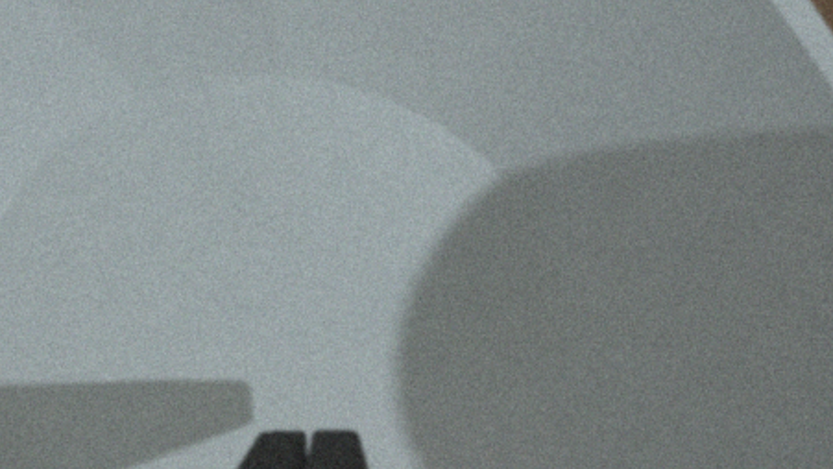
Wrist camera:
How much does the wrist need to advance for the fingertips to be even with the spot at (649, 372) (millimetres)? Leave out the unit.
10
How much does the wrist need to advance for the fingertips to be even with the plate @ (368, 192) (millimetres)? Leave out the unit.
16
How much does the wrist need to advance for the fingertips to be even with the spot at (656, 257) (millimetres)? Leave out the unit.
9
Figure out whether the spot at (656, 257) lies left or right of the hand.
right
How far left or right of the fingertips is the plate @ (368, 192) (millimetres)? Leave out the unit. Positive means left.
-9
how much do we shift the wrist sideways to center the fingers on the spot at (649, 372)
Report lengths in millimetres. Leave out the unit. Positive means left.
-54
